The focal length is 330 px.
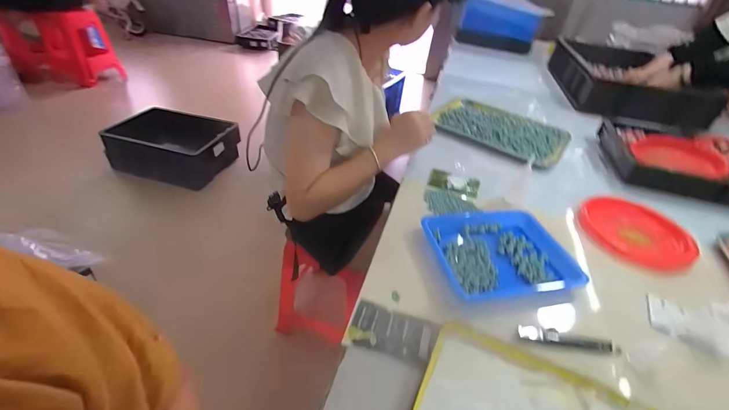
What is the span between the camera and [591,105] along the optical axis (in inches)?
43.50

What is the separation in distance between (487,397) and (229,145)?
77.44 inches

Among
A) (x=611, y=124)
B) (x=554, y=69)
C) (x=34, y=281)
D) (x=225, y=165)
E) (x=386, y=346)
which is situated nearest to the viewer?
(x=34, y=281)

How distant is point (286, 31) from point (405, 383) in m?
2.329

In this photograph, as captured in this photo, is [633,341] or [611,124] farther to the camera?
[611,124]

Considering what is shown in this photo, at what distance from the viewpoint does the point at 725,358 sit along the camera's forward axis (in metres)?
0.417

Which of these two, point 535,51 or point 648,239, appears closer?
point 648,239

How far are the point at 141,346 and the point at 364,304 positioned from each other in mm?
259

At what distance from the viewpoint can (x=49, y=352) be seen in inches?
6.59

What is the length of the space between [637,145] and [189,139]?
2021 mm

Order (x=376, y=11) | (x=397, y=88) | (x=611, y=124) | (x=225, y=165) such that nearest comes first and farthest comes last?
(x=376, y=11)
(x=611, y=124)
(x=225, y=165)
(x=397, y=88)

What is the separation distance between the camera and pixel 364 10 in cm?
68.0

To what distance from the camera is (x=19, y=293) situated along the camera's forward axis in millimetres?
168

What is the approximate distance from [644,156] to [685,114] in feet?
1.519

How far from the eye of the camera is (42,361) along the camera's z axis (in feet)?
0.537

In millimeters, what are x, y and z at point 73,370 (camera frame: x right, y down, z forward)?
(-159, 91, 179)

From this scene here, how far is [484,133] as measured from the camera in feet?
2.831

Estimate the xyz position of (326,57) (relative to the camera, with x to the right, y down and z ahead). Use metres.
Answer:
(-0.072, -0.282, 0.624)

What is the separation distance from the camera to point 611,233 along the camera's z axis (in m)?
0.596

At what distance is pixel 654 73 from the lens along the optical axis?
4.087ft

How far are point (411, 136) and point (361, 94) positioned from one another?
0.133m

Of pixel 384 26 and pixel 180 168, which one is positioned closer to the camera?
pixel 384 26

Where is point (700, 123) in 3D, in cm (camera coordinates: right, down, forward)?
(108.9, -26.4, 105.8)
